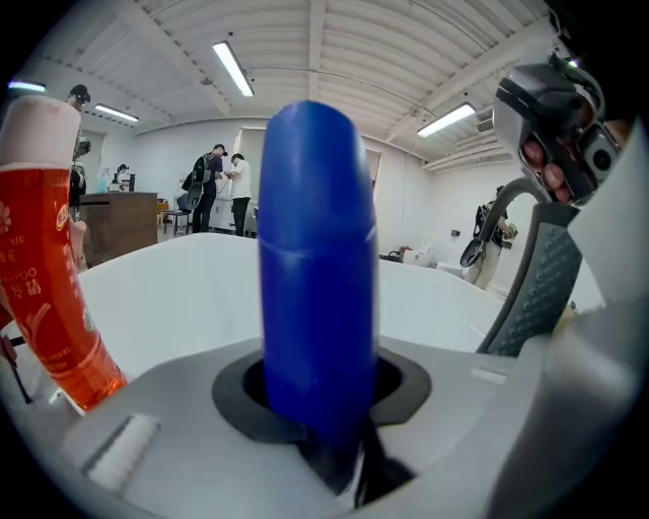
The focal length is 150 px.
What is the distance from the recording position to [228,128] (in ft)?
8.858

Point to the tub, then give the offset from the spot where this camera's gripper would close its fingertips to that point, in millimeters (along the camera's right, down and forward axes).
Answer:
[184,295], offset (-516, 89, 332)

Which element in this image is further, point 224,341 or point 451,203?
point 451,203

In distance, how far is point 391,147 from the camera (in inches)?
122.75

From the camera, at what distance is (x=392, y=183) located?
131.52 inches

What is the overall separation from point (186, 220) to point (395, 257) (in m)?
5.046

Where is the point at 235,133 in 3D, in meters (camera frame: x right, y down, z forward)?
(-2.056, -2.988, 2.771)

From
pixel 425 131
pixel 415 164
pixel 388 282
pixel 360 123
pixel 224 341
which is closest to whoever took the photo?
pixel 224 341

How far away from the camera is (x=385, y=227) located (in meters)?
3.580

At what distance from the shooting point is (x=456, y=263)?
2.460 m

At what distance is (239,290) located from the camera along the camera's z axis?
665mm

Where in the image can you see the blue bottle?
(316, 265)

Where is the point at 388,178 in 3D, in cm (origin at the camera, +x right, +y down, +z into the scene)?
(165.9, -192.5, 331.9)

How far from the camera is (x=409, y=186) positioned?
10.921 feet

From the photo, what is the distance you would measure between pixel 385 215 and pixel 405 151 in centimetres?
178.8

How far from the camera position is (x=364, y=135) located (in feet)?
9.332

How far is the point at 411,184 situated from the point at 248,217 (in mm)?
4000

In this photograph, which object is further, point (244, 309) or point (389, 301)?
point (389, 301)

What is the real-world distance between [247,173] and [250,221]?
1.108 metres
